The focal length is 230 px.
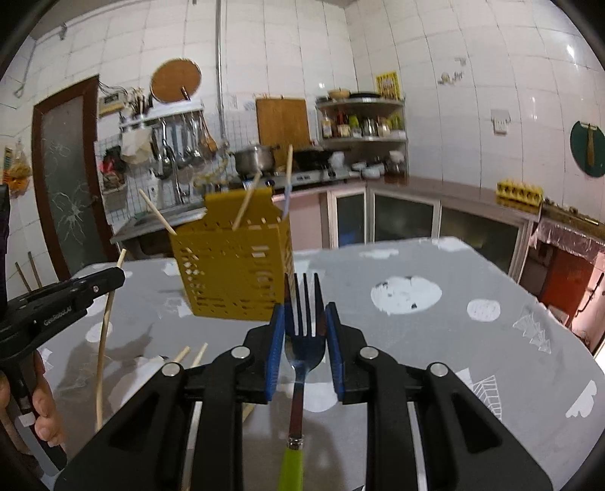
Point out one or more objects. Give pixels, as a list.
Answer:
- green-handled fork (305,351)

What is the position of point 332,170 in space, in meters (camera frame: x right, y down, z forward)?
(0.187, -0.499, 1.436)

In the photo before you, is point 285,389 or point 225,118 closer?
point 285,389

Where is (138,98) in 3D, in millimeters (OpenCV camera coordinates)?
(-1074, -973, 985)

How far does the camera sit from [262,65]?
1.406 metres

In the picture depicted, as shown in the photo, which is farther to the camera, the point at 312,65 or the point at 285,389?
the point at 312,65

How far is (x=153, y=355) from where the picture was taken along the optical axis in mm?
237

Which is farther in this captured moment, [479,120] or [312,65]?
[312,65]

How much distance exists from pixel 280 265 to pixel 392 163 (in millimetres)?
1820

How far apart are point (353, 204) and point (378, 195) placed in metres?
0.180

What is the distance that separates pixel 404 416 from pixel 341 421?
6.37 inches

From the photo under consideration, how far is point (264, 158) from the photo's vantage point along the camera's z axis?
4.221 ft

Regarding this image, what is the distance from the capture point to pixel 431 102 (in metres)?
1.352

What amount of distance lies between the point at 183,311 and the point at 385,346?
30.0cm

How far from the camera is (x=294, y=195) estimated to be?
48.88 inches

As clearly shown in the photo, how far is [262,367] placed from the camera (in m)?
0.069

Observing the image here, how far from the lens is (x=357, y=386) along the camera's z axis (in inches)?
2.39

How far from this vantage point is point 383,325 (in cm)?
27.2
